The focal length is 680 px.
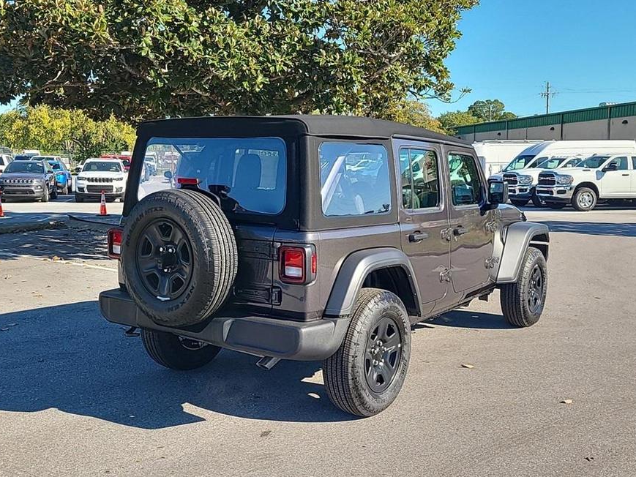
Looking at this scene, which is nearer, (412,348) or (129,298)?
(129,298)

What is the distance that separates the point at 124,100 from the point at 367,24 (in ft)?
14.1

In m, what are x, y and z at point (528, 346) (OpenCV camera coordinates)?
(1.99, 1.02, 6.41)

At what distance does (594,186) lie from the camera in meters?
22.8

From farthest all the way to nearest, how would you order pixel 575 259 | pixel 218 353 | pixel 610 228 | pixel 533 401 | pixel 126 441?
pixel 610 228, pixel 575 259, pixel 218 353, pixel 533 401, pixel 126 441

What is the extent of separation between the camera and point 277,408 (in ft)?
15.7

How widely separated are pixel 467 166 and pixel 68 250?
848 centimetres

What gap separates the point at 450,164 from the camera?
19.1 feet

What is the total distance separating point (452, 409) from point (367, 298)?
3.38 feet

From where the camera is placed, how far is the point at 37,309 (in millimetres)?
7666

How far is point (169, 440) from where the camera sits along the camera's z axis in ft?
13.9

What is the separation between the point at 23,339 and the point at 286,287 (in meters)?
3.48

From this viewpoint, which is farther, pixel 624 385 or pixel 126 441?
pixel 624 385

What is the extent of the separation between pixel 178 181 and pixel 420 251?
1.85 meters

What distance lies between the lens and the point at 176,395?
500cm

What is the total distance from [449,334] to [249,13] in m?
6.54

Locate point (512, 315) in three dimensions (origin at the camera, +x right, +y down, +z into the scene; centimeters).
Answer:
(201, 80, 701)

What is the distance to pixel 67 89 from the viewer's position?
447 inches

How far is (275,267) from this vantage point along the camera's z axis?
423cm

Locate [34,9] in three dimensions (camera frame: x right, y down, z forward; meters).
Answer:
(-3.61, -2.93, 8.68)

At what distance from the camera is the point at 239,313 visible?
4348 millimetres

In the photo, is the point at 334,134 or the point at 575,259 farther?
the point at 575,259

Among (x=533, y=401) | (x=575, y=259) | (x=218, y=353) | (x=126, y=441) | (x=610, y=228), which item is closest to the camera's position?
(x=126, y=441)
